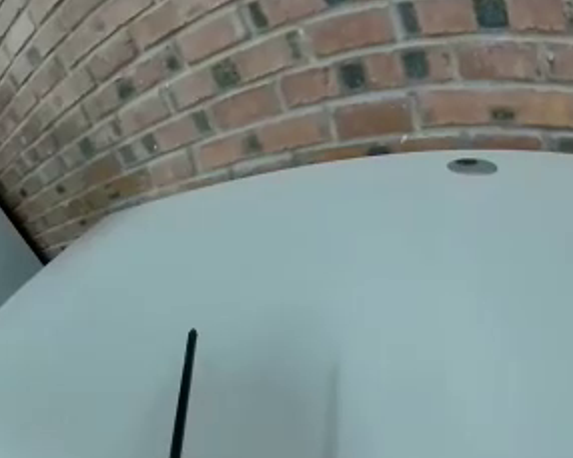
In this picture, how far from the camera is the spot at pixel x=107, y=143 in inches? Leave out the unit. 23.4
How far away from the viewer does the spot at pixel x=231, y=395 sit in inches? Leave out the unit. 6.5
Let me know the depth of the spot at pixel x=187, y=153. Use inches. Leave out the unit. 22.6
Depth estimate for the spot at pixel x=341, y=177, please. Use inches. Leave out the unit. 17.6
Tell me if the spot at pixel x=389, y=181 is nearer to the camera than 36in. Yes.
Estimate how far from the lens the spot at pixel x=287, y=271 is. Use inches. Leave out the unit. 10.9
Guess how far the spot at pixel x=25, y=193 is from the lens. Use inches. Leave out the unit. 28.7
